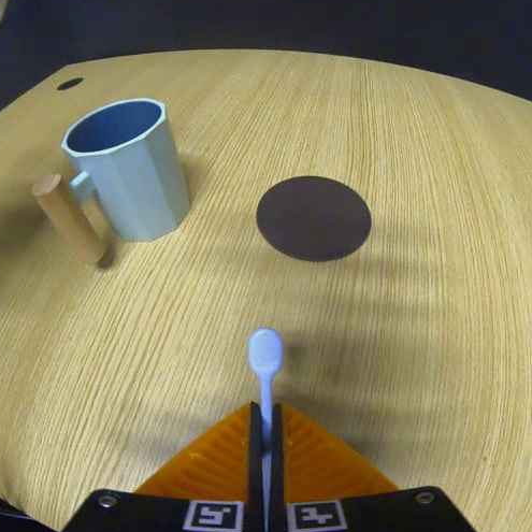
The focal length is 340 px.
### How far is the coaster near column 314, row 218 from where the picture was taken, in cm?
25.5 centimetres

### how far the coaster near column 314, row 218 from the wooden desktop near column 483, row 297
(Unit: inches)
5.6 inches

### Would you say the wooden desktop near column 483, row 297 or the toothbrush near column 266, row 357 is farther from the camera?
The wooden desktop

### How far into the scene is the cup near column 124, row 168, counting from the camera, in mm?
187 millimetres

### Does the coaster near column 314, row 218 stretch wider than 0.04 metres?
Yes

